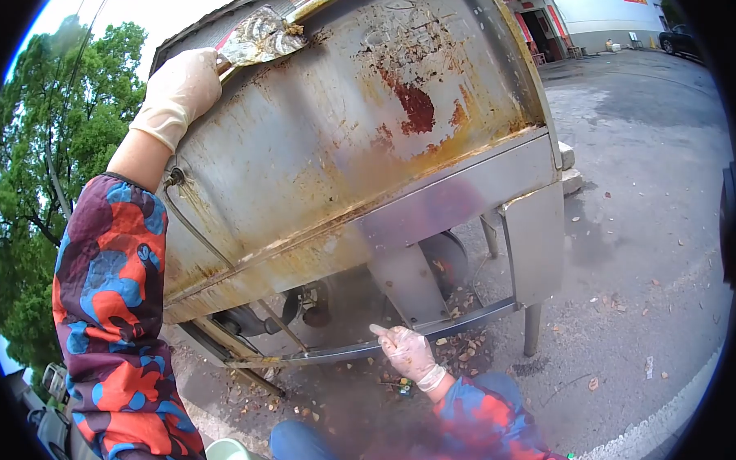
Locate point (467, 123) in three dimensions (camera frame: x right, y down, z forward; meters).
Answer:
(0.151, -0.159, 0.329)

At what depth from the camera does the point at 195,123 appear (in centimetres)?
34.8

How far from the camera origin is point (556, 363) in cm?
60.2

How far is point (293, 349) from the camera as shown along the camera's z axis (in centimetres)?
135.4

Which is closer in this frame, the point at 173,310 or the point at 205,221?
the point at 205,221

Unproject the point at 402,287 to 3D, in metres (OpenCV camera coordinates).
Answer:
(0.066, 0.110, 0.467)

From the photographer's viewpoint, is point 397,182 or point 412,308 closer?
point 397,182

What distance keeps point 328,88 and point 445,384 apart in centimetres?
51.3

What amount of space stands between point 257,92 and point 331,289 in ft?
3.485

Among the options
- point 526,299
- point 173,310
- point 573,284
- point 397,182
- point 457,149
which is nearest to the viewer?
point 457,149

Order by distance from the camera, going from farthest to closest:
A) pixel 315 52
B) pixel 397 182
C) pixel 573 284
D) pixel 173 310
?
pixel 573 284
pixel 173 310
pixel 397 182
pixel 315 52

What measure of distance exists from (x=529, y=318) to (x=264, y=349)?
1.558 meters

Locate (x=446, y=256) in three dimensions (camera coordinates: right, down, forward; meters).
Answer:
(0.159, 0.054, 0.486)

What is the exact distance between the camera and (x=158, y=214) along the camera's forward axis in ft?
0.506

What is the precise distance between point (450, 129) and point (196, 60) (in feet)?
1.133

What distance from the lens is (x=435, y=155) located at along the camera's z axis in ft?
1.184

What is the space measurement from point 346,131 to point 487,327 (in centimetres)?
95.0

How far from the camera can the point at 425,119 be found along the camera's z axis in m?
0.335

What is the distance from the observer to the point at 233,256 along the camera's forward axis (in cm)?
51.0

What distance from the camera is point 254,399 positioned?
109.9cm

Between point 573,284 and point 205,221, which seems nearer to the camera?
point 205,221

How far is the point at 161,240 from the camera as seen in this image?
0.158 m

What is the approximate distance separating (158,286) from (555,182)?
53.2 cm
